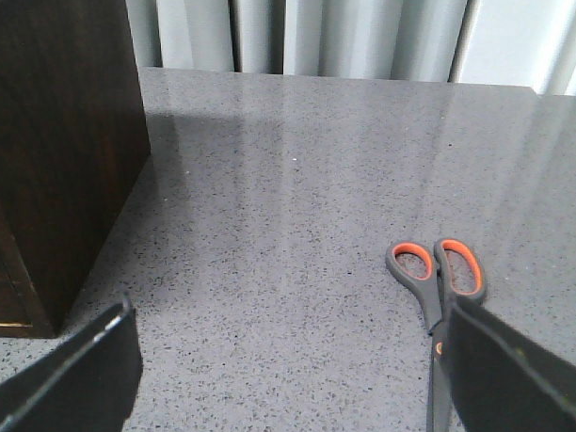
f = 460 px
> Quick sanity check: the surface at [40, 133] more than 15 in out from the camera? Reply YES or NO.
NO.
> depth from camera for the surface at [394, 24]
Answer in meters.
0.679 m.
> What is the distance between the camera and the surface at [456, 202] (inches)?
18.2 in.
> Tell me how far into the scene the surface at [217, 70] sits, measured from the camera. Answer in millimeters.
715 mm.
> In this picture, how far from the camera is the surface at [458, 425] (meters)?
0.286 m.
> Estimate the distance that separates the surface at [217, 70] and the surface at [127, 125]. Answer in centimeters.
30.9 cm.
